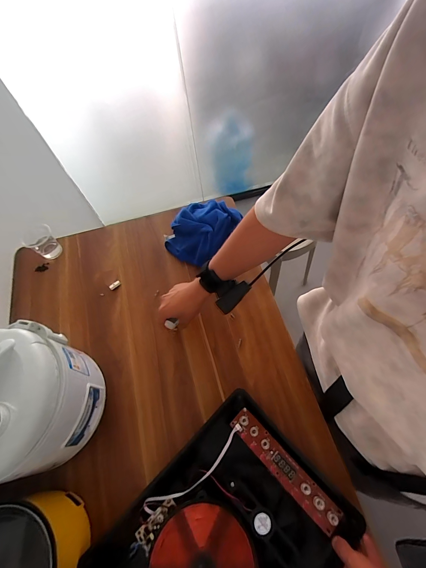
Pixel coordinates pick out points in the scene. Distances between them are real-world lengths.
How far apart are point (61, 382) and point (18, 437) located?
7.6cm

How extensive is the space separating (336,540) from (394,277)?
0.425 meters

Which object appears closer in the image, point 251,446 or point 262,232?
point 262,232

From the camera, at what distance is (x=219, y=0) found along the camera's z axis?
2.897 ft

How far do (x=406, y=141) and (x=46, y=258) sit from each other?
81.6cm

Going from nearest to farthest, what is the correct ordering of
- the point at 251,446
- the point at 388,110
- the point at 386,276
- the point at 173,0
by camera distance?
the point at 388,110, the point at 386,276, the point at 251,446, the point at 173,0

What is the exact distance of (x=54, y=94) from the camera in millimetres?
1025

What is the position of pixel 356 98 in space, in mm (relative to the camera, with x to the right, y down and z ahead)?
(123, -158, 218)

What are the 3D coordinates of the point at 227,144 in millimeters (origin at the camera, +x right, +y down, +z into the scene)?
(87, -796, 1513)

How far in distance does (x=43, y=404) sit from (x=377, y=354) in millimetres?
442

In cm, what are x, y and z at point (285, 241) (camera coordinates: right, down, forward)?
(11.6, -6.8, 42.1)

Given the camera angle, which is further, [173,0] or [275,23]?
[275,23]

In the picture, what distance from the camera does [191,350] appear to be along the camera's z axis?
24.30 inches

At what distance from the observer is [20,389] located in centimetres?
40.1

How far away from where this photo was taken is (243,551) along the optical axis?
42.2cm

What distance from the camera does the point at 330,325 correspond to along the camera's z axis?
35.8 cm

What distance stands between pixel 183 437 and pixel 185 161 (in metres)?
1.421

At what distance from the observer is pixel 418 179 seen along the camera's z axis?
0.193m

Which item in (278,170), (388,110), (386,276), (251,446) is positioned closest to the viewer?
(388,110)

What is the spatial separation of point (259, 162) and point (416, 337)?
65.28 inches

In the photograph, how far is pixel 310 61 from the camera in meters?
1.178

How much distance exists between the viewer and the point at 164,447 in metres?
0.514

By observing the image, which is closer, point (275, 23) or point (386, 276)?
point (386, 276)
